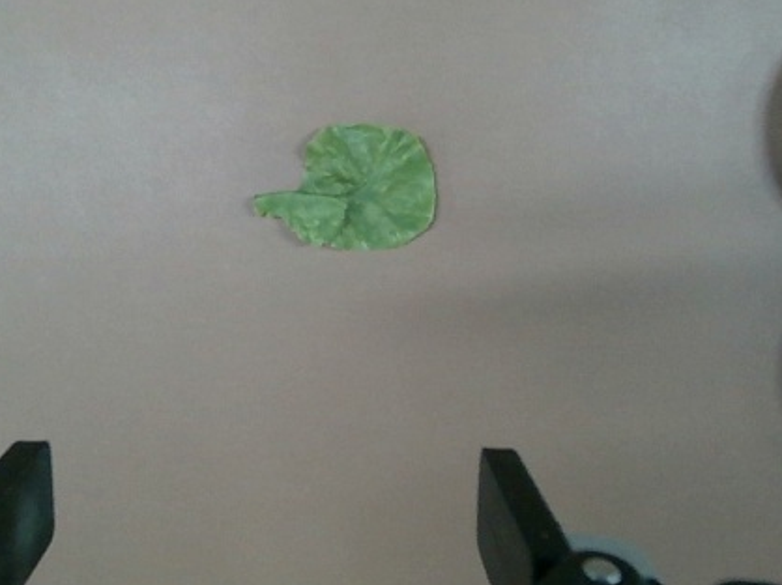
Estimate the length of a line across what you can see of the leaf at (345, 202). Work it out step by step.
Physical size: about 9.9 cm
Edge pixels: (345, 126), (345, 247)
Size in pixels = 247 - 126 = 121 px
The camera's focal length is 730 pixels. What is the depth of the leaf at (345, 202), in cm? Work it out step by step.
Distance = focal length * physical size / size in pixels = 730 * 9.9 / 121 = 59.7 cm
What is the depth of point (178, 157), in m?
0.602
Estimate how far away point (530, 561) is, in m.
0.114
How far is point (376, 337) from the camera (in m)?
0.606
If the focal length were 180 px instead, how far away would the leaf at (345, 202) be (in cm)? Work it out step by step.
Distance = focal length * physical size / size in pixels = 180 * 9.9 / 121 = 14.7 cm
